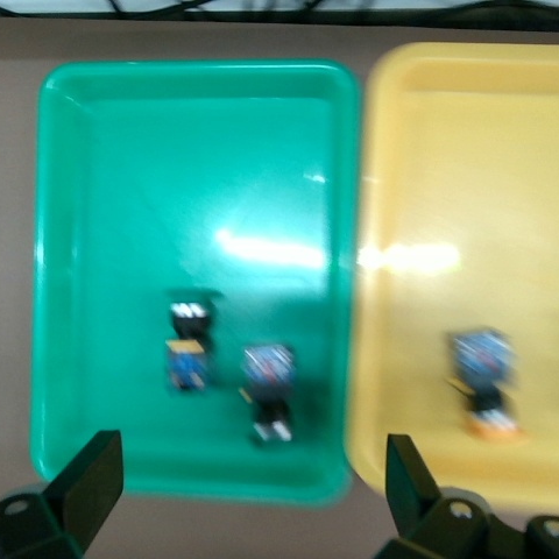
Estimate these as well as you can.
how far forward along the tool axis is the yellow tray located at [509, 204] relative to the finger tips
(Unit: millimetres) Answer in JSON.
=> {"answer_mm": 197}
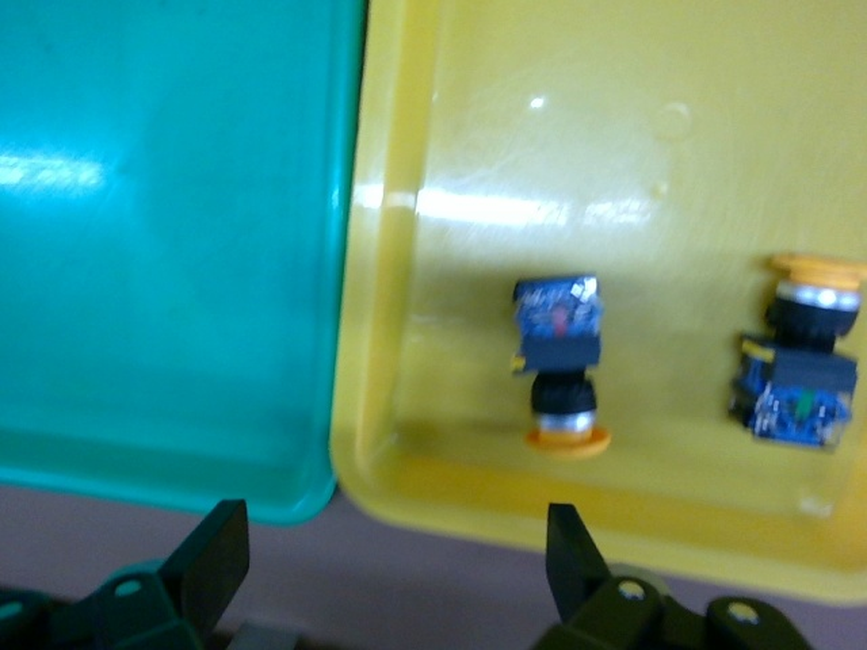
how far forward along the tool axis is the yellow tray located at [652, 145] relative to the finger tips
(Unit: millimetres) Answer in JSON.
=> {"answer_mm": 83}
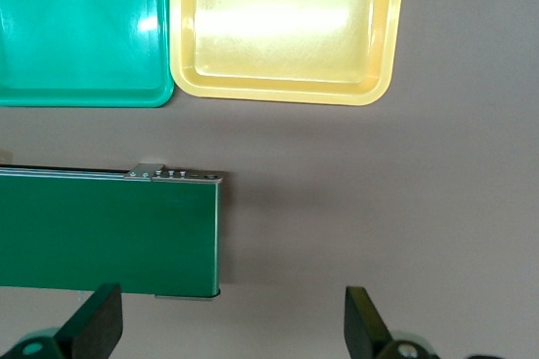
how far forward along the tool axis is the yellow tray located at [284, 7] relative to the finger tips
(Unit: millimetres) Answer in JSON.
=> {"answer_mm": 323}
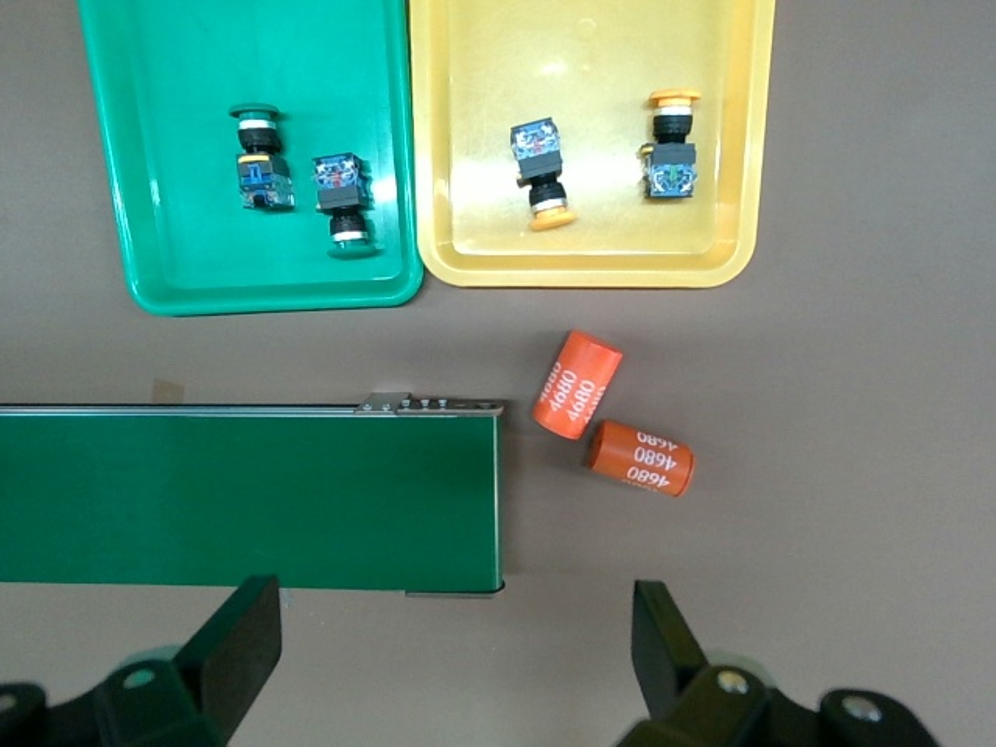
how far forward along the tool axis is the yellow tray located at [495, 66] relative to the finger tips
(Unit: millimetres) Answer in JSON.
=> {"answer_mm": 345}
